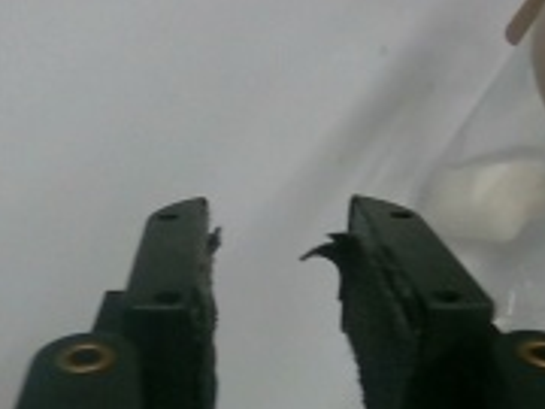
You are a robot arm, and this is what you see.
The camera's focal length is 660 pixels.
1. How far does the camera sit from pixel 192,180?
21.7 cm
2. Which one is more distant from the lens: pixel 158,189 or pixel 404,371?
pixel 158,189
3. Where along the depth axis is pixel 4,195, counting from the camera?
20.2 cm
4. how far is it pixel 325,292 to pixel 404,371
12.6 cm
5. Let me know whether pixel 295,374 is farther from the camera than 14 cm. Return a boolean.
true
